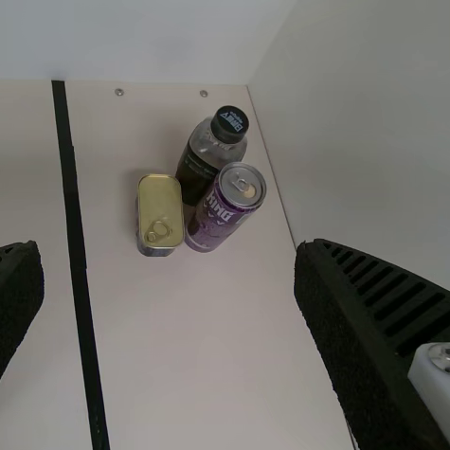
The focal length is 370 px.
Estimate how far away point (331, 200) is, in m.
0.48
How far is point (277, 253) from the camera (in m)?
0.55
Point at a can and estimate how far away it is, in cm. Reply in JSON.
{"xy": [236, 194], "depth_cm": 38.7}
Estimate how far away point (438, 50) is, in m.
0.33
